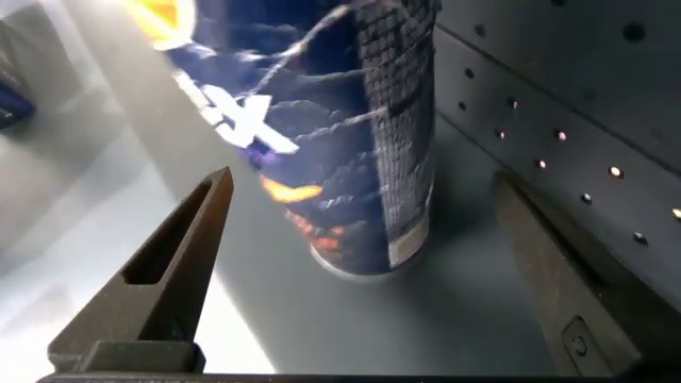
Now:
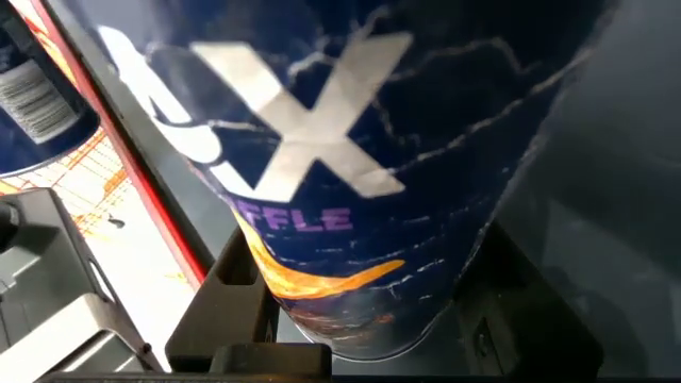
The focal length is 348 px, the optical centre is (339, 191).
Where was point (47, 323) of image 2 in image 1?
out of view
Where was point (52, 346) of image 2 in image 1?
out of view
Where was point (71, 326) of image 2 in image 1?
out of view
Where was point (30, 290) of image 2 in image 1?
out of view
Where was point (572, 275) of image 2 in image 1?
out of view
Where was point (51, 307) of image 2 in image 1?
out of view
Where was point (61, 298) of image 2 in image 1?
out of view
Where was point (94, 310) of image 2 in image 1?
out of view
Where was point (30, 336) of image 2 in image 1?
out of view
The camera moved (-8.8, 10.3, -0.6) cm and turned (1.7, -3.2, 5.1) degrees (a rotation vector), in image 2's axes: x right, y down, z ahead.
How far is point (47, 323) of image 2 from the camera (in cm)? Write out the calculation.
Match in image 1: out of view, so can't triangulate
Estimated depth ≈ 34.2 cm
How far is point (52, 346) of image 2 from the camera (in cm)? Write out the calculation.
Match in image 1: out of view, so can't triangulate
Estimated depth ≈ 32.9 cm
